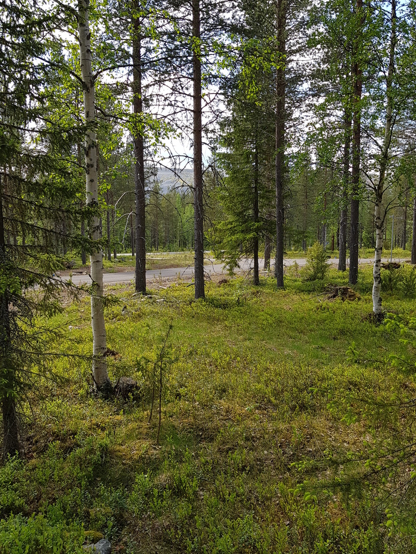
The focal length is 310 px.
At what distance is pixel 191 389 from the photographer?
22.0 feet

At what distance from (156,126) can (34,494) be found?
249 inches

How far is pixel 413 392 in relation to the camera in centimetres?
649

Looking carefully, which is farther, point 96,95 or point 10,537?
point 96,95

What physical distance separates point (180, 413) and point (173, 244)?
66727 mm

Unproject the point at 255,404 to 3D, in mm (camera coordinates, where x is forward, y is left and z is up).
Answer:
(6195, -913, -2503)

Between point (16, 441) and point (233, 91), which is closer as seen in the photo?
point (16, 441)

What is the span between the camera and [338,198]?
11.7m

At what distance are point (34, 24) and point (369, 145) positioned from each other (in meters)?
11.5

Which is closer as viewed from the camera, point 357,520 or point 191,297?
point 357,520

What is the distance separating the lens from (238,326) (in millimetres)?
10517

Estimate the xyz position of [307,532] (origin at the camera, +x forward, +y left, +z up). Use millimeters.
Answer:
(3605, -1112, -2885)

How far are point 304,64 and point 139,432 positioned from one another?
17144mm

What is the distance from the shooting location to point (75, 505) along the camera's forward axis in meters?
3.83

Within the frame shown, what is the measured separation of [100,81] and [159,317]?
7304mm

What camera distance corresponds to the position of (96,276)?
5.71 meters

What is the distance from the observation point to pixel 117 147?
8046 mm

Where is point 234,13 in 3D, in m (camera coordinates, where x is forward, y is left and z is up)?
(12.14, -0.99, 10.13)

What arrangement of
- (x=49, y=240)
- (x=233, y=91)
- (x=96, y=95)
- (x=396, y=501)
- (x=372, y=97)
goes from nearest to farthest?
(x=396, y=501) < (x=49, y=240) < (x=96, y=95) < (x=372, y=97) < (x=233, y=91)

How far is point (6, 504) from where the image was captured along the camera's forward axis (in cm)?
364

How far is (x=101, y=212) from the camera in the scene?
498cm

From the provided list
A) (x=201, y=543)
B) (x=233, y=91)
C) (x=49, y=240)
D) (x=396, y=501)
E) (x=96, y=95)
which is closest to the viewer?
(x=396, y=501)

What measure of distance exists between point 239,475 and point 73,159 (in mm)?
5887
